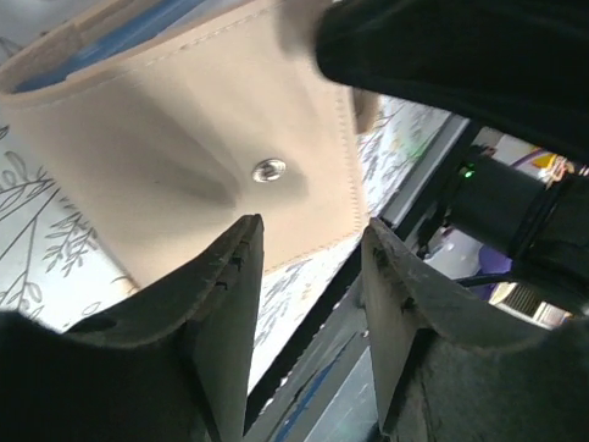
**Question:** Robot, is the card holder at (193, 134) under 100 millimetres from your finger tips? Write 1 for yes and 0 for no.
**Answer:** 1

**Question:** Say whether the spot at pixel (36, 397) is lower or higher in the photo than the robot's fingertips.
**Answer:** lower

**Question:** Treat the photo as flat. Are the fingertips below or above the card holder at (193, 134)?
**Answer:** below

